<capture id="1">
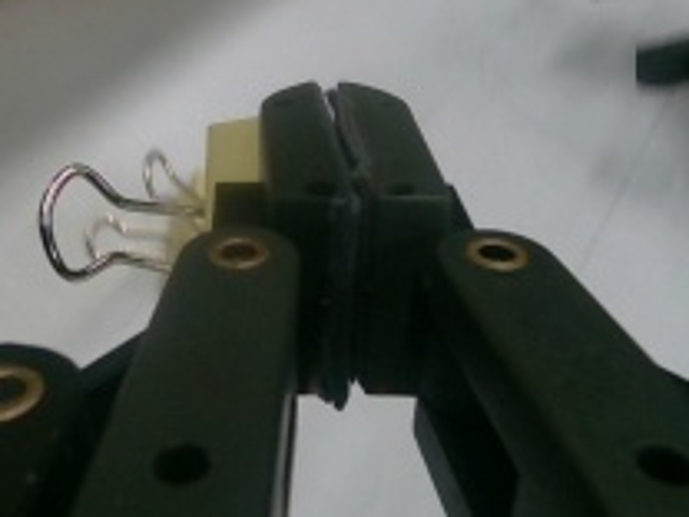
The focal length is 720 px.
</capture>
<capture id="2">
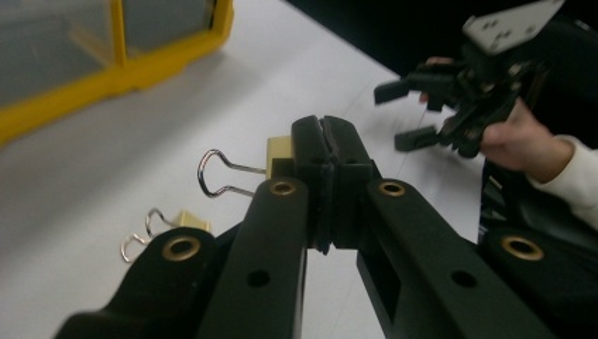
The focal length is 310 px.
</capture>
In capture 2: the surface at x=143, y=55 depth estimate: 280 mm
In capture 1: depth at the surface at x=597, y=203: 344 mm
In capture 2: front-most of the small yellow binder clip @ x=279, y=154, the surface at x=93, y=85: The small yellow binder clip @ x=279, y=154
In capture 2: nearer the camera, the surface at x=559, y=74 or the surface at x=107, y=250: The surface at x=107, y=250
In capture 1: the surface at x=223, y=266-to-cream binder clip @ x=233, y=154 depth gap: 35 mm
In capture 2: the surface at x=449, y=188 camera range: 374 mm
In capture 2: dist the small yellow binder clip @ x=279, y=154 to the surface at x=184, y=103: 222 mm
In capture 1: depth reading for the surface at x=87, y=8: 301 mm
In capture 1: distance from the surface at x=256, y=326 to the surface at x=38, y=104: 233 mm
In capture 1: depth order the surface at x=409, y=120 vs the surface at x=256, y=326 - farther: The surface at x=409, y=120
